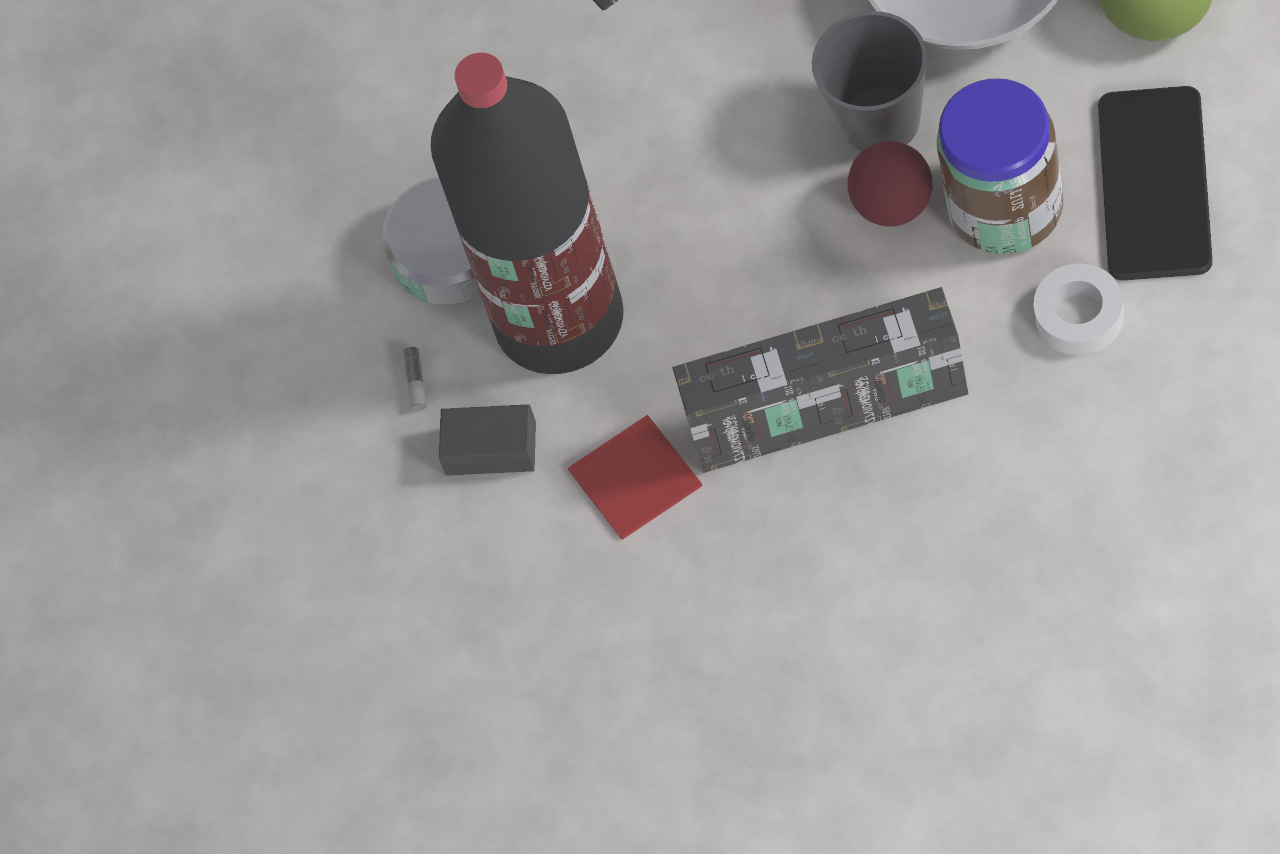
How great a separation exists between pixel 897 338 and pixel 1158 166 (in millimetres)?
242

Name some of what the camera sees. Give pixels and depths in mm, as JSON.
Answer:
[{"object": "battery", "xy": [414, 378], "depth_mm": 3177}, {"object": "ball", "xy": [889, 183], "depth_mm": 3145}]

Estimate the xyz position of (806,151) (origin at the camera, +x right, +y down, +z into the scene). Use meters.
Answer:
(0.112, -0.185, 3.226)

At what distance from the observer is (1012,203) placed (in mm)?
3105

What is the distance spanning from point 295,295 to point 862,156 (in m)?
0.395

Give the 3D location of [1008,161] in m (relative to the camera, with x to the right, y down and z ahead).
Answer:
(0.236, -0.170, 3.075)

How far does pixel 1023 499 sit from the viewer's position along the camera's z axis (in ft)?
10.125

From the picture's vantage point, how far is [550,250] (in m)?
3.038

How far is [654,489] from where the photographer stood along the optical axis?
312.2cm

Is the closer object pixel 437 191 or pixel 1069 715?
pixel 1069 715

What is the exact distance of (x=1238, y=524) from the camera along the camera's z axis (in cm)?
305.7

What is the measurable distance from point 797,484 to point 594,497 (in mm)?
132

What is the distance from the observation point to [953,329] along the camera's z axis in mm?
3055

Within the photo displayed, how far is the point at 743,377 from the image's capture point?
306.1 centimetres

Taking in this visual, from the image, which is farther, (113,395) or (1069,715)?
(113,395)

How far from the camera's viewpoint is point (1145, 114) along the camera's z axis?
125.71 inches

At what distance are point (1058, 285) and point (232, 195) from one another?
57.2 centimetres

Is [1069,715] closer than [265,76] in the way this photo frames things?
Yes
